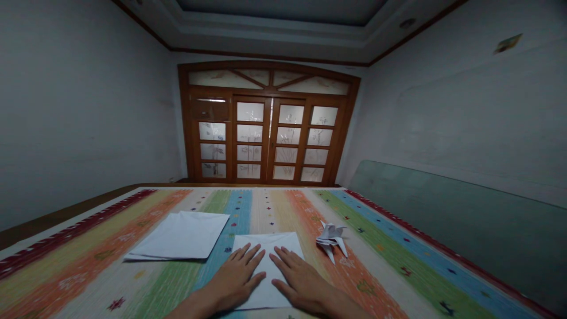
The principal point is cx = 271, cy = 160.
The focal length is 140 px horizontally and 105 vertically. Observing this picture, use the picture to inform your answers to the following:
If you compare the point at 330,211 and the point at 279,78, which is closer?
the point at 330,211

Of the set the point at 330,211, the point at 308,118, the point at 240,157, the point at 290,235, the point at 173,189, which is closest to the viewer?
the point at 290,235

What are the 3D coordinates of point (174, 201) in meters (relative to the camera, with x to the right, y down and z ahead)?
(-0.490, 0.276, 0.699)

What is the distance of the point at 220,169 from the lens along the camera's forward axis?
8.129 feet

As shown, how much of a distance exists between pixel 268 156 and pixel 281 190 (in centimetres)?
153.4

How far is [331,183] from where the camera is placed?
107.86 inches

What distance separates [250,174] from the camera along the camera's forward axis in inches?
101.23

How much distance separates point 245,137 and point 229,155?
0.515 metres

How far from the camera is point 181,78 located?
6.337 feet

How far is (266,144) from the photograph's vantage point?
2353 mm

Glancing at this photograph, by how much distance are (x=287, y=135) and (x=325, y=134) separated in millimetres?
650

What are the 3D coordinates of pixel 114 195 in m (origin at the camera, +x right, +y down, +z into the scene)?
(-0.874, 0.257, 0.766)

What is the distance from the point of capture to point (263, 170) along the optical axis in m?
2.514

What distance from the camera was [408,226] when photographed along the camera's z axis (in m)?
0.610

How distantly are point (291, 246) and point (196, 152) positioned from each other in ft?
8.032

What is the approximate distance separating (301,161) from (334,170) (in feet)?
2.263

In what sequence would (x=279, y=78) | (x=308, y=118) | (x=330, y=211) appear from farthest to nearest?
(x=308, y=118)
(x=279, y=78)
(x=330, y=211)

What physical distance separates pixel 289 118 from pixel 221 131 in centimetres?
118.6

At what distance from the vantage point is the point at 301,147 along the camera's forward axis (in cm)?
239.6

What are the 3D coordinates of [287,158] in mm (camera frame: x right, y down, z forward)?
(293, -54, 2471)

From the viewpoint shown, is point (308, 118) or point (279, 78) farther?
point (308, 118)

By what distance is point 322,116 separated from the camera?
220.9 centimetres

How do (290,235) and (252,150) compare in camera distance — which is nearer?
(290,235)
